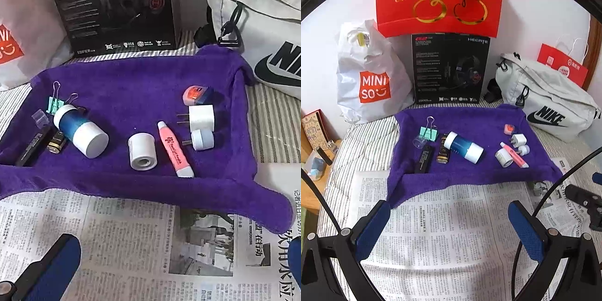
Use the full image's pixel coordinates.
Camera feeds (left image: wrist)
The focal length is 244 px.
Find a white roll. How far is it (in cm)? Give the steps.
Location: (142, 151)
Opposite edges: (129, 153), (155, 150)
Span in the image = √((155 - 129)² + (153 - 150)²) = 26 px
Physical span ≈ 2.8 cm
Depth = focal length × physical span / span in the image = 244 × 2.8 / 26 = 26.3 cm
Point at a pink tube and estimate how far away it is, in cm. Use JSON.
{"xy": [175, 149], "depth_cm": 26.6}
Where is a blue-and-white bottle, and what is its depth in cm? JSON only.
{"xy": [80, 130], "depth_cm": 26.1}
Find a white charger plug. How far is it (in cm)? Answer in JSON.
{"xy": [201, 117], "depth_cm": 27.2}
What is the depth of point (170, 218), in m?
0.242
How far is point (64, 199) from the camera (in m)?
0.262
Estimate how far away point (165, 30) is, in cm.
37.6
